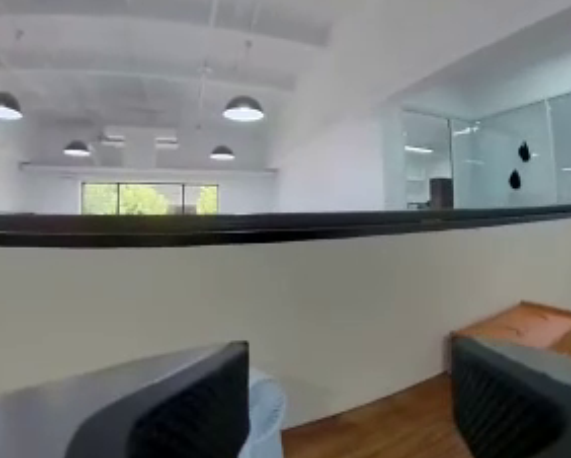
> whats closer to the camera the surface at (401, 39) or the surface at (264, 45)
the surface at (401, 39)
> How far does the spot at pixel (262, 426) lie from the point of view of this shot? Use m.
0.29 m
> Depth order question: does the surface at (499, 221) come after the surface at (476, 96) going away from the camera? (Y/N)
N
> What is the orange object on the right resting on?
The orange object is on a brown wooden surface.
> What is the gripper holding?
The gripper does not appear to be holding anything.
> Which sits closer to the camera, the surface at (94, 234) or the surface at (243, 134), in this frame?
the surface at (94, 234)
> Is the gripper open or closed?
The gripper is open.
